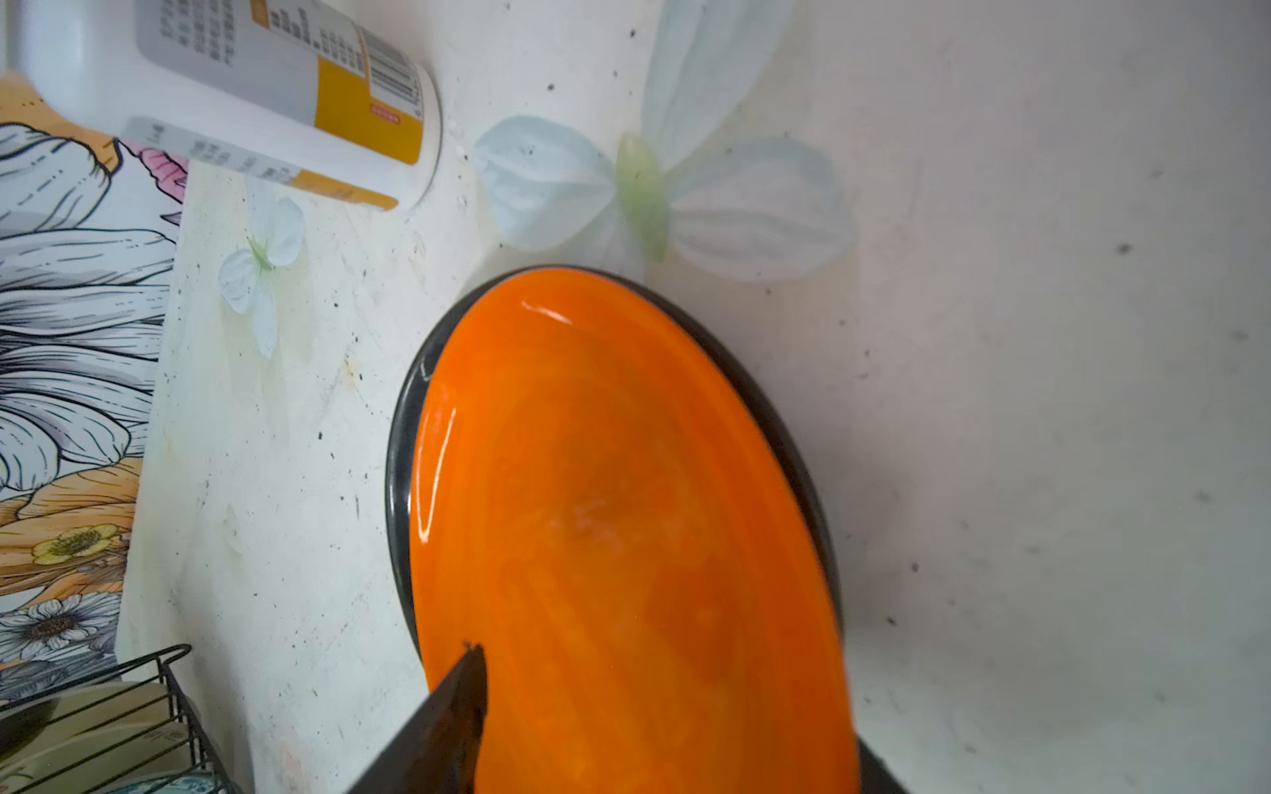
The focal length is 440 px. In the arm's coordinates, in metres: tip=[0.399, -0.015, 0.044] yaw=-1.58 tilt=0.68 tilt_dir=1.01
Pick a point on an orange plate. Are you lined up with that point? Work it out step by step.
Orange plate: pixel (682, 616)
Where the gripper would land if lowered straight down: (684, 605)
Gap right in the image ≈ 0.005 m
Gap up in the image ≈ 0.005 m, after correcting for the viewing angle (in raw pixels, the point is below the landing spot)
Image right, in the arm's axes = (cos(yaw), sin(yaw)) = (cos(-1.58), sin(-1.58)) = (-0.009, -1.000)
Image up, in the arm's axes = (-sin(yaw), cos(yaw)) = (1.000, -0.009)
Move = gap right * image right + gap up * image up = 0.005 * (-0.009, -1.000) + 0.005 * (1.000, -0.009) = (0.005, -0.005) m
New position = tip + move = (0.399, -0.015) + (0.005, -0.005) = (0.404, -0.020) m
Length of the move = sqrt(0.005^2 + (-0.005)^2) = 0.007 m
Lined up (within 0.02 m)? 0.007 < 0.02, so yes
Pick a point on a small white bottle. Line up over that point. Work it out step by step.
Small white bottle: pixel (267, 89)
Where the gripper would land if lowered straight down: (684, 605)
Gap right in the image ≈ -0.095 m
Gap up in the image ≈ 0.126 m
Image right, in the arm's axes = (cos(yaw), sin(yaw)) = (cos(-1.58), sin(-1.58)) = (-0.009, -1.000)
Image up, in the arm's axes = (-sin(yaw), cos(yaw)) = (1.000, -0.009)
Move = gap right * image right + gap up * image up = -0.095 * (-0.009, -1.000) + 0.126 * (1.000, -0.009) = (0.127, 0.094) m
New position = tip + move = (0.399, -0.015) + (0.127, 0.094) = (0.526, 0.079) m
Length of the move = sqrt(0.127^2 + 0.094^2) = 0.158 m
Lined up before the move (within 0.02 m)? 0.158 >= 0.02, so no
